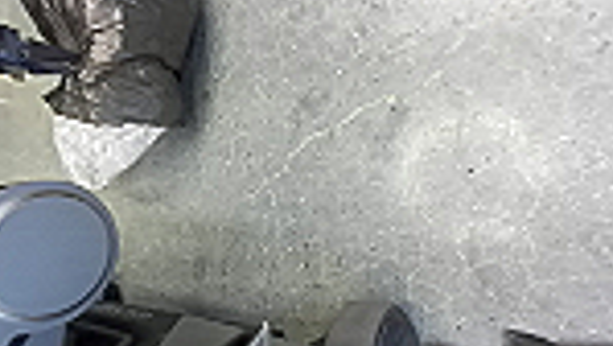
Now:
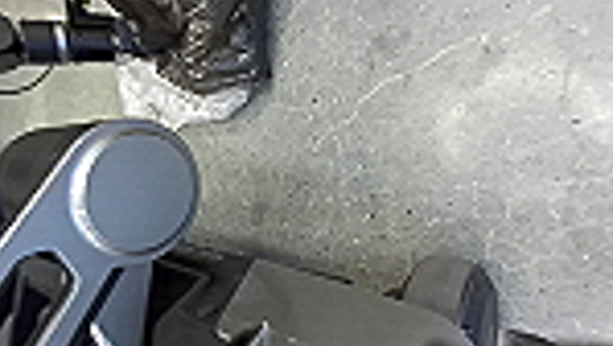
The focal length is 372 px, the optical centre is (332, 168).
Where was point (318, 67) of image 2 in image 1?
[252, 125]
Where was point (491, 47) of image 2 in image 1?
[397, 106]
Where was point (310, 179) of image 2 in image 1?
[248, 231]
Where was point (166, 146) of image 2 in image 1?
[83, 207]
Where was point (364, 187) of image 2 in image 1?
[297, 237]
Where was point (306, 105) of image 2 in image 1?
[242, 159]
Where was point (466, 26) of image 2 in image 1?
[376, 88]
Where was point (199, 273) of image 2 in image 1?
[122, 335]
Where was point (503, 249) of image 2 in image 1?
[423, 290]
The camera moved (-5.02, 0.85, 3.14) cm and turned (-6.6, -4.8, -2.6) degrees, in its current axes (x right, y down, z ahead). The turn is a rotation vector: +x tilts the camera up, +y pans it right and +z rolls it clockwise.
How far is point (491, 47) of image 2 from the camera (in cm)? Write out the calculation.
Same point in image 1: (397, 106)
Lens distortion: small
With the camera's turn undone = (397, 106) rotated by (6.6, 4.8, 2.6) degrees = (436, 63)
Parallax in x = 436 - 491 = -55 px
Pixels from centre = 436 - 332 = 104 px
Depth = (focal length · move right - pixels from centre · move ahead) / parallax = (372 · (-5.02) - 104 · 3.14) / (-55) = (-1867.44 - 326.56) / (-55) = -2194 / (-55) = 39.9 cm
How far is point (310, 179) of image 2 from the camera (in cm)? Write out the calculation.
Same point in image 1: (248, 231)
Lens distortion: small
With the camera's turn undone = (248, 231) rotated by (6.6, 4.8, 2.6) degrees = (279, 184)
Parallax in x = 279 - 310 = -31 px
Pixels from centre = 279 - 332 = -53 px
Depth = (focal length · move right - pixels from centre · move ahead) / parallax = (372 · (-5.02) - (-53) · 3.14) / (-31) = (-1867.44 - (-166.42)) / (-31) = -1701.02 / (-31) = 54.9 cm
